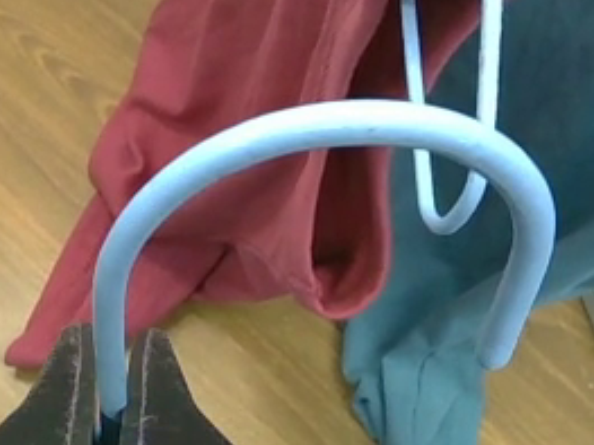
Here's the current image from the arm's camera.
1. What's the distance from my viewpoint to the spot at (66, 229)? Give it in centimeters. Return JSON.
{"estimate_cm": 55.6}
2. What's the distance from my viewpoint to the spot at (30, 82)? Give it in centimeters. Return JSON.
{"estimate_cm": 59.7}
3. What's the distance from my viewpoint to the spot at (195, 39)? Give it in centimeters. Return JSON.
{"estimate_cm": 54.6}
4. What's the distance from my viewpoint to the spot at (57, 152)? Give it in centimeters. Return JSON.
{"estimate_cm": 57.8}
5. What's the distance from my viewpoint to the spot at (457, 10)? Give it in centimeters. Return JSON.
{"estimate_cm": 23.0}
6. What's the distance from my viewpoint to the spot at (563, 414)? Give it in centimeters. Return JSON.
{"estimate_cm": 55.2}
